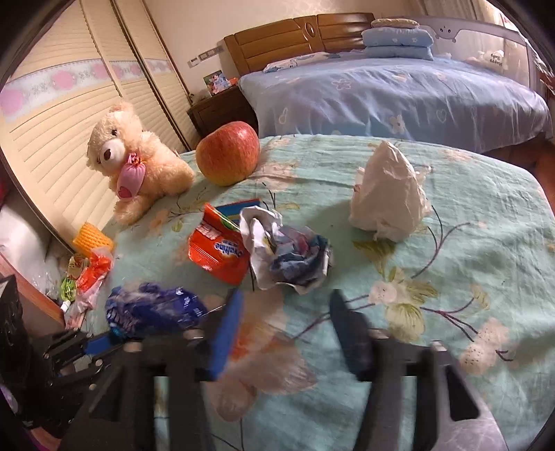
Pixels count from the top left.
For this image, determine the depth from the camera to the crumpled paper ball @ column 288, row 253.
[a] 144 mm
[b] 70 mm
[a] 144 mm
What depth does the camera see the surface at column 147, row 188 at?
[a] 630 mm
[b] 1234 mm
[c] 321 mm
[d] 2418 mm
[c] 321 mm
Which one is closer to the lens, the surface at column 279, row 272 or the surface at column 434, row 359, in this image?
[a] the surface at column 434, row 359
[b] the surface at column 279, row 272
[a] the surface at column 434, row 359
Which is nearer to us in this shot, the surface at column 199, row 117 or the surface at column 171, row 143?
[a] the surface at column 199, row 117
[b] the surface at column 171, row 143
[b] the surface at column 171, row 143
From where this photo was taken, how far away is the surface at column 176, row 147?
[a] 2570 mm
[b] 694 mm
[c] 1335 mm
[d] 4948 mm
[c] 1335 mm
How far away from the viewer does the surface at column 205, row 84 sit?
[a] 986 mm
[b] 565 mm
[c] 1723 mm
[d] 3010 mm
[c] 1723 mm
